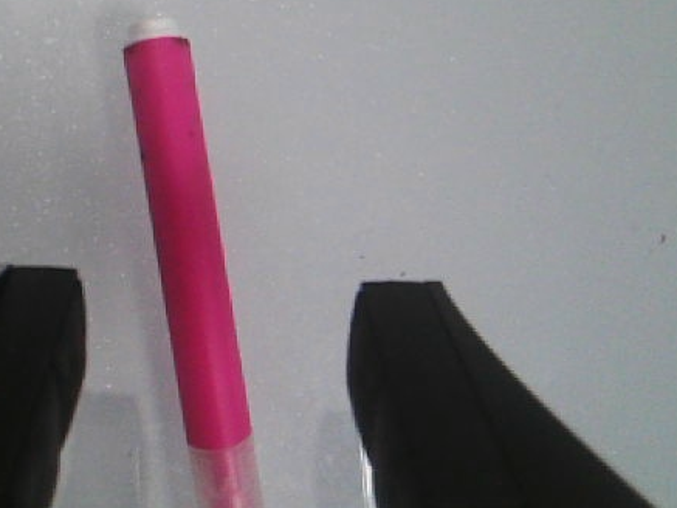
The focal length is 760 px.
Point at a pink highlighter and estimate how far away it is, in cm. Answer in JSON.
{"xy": [158, 51], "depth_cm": 17.2}
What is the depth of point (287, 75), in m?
0.191
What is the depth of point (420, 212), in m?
0.194
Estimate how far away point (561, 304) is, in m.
0.198
